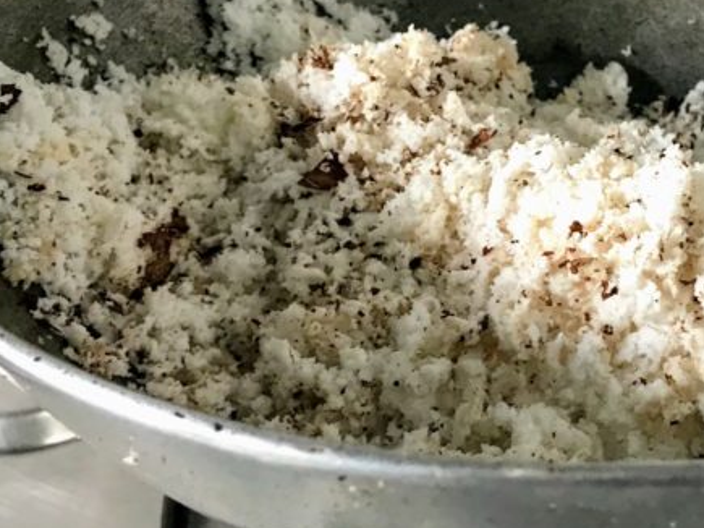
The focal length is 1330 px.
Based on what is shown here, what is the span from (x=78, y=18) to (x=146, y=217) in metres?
0.09

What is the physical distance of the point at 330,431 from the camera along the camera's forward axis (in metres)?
0.50

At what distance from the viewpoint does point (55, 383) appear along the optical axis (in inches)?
12.9

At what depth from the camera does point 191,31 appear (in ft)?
2.06

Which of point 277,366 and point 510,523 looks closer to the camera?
point 510,523

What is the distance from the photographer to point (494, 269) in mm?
545

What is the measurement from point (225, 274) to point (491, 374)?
0.41ft

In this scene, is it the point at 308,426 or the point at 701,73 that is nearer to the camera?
the point at 308,426

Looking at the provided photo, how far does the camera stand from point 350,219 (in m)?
0.59

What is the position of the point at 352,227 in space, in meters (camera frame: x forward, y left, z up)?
(0.59, 0.00, 0.02)

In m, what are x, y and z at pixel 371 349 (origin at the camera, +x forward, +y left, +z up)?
(0.54, -0.01, -0.03)

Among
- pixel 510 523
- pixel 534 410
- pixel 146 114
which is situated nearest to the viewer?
pixel 510 523

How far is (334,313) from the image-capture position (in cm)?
54

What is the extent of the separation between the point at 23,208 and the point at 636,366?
24 cm

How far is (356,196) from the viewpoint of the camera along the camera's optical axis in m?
0.59

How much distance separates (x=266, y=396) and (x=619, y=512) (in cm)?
24

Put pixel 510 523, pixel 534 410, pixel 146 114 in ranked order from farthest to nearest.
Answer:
1. pixel 146 114
2. pixel 534 410
3. pixel 510 523

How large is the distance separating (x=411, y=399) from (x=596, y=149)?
153mm

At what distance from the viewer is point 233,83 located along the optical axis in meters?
0.63

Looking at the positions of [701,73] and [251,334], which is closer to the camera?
[251,334]

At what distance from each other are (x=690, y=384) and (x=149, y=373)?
204mm

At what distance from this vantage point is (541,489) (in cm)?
29

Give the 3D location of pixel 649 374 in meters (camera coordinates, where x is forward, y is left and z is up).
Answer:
(0.50, -0.11, -0.04)
